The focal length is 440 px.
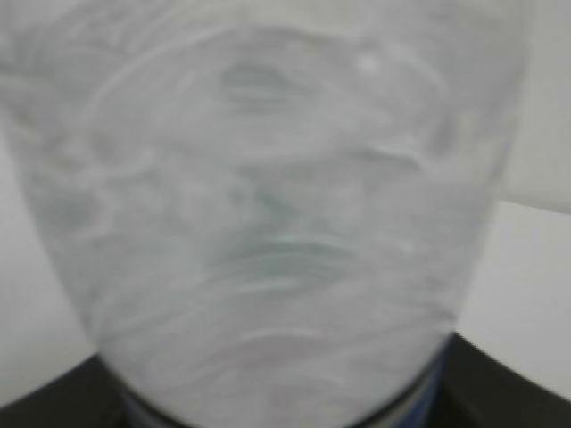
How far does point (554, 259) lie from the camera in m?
0.342

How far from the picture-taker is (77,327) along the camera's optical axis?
10.98 inches

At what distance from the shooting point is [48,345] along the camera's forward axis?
268mm

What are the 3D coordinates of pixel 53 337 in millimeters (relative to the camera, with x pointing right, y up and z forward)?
(-144, -87, 273)

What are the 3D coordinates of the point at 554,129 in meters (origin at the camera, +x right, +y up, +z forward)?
(0.222, 0.056, 0.369)

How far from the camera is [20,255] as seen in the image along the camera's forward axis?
33.4 centimetres

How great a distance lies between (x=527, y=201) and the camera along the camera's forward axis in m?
0.414

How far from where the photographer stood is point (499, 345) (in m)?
0.276

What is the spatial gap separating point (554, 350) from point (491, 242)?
10.3 cm

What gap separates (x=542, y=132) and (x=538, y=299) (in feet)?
0.483

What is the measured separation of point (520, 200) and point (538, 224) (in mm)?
42

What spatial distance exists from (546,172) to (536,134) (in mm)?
40

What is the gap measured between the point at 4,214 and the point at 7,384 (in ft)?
0.587

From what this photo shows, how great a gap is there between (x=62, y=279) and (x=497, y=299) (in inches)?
12.03

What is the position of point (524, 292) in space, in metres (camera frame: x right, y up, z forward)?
(0.167, -0.068, 0.313)

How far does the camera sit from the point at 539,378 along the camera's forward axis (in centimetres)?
25.7

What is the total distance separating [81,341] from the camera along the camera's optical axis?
270mm

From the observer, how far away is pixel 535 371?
260 mm
